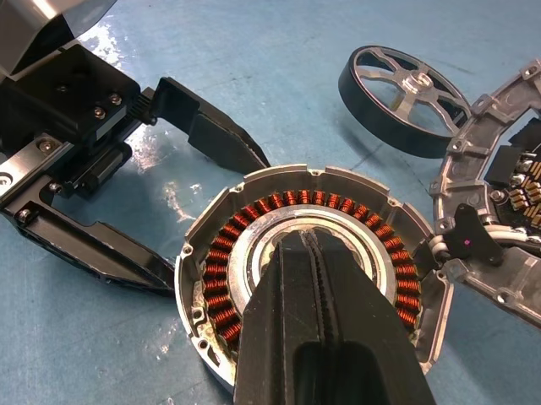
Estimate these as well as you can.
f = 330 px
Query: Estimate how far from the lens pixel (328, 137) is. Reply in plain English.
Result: Maybe 21.9cm.
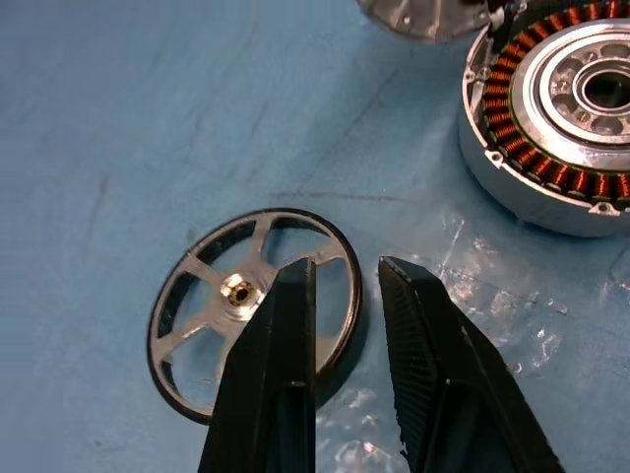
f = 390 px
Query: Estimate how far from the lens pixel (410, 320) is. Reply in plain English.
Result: Maybe 7.6cm.
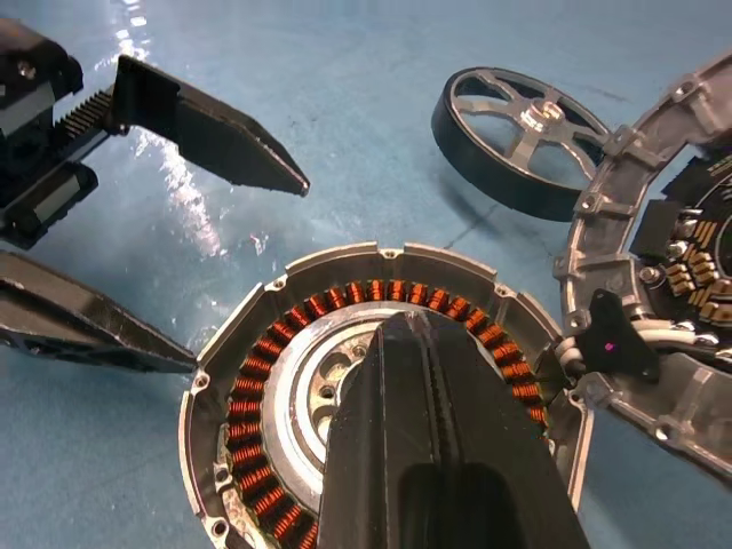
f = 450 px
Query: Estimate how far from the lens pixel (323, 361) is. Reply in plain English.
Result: Maybe 12.0cm.
